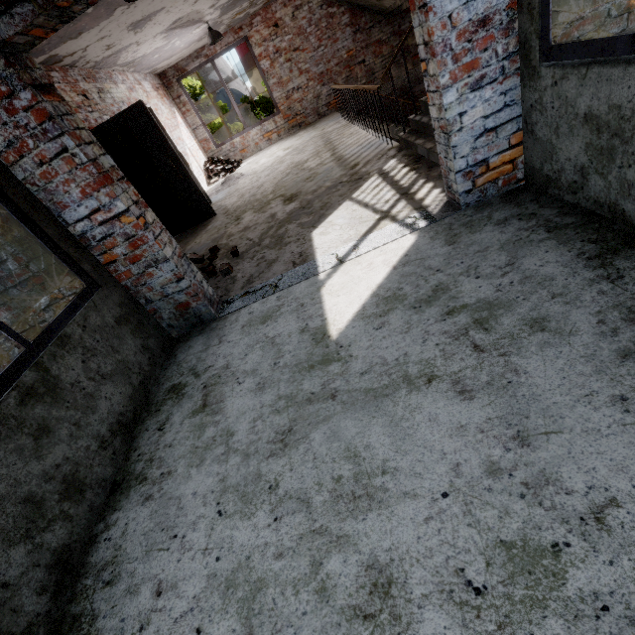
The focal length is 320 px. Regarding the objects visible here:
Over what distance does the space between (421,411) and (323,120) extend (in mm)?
11102

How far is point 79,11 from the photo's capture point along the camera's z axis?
1969 millimetres

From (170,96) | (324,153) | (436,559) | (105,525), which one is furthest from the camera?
(170,96)

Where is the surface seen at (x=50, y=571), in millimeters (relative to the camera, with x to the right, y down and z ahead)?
(-1322, 1253, 1569)

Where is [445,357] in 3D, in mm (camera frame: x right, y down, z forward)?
(674, 211, 1666)

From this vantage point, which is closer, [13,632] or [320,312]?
[13,632]

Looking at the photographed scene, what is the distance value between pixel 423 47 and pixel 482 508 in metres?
2.73

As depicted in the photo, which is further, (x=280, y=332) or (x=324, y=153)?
(x=324, y=153)

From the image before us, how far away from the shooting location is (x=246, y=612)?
1.20 m

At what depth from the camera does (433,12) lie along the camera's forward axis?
1.92 metres

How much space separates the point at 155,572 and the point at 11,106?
9.31 ft

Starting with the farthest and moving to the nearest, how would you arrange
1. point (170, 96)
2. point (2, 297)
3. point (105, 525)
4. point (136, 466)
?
point (170, 96) > point (2, 297) > point (136, 466) > point (105, 525)

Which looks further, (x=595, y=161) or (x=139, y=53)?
(x=139, y=53)

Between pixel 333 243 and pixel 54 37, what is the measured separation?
17.5 feet

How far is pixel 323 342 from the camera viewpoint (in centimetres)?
217

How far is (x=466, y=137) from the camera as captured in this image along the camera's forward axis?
2342 millimetres

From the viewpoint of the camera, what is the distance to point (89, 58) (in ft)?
19.5

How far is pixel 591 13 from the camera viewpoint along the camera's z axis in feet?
6.52

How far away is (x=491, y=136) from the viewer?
92.7 inches

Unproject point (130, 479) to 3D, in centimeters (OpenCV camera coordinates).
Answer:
(-117, 101, 198)

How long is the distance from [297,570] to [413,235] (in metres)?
2.41

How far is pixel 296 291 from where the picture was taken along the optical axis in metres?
2.85

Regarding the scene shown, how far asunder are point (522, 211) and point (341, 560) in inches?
96.7
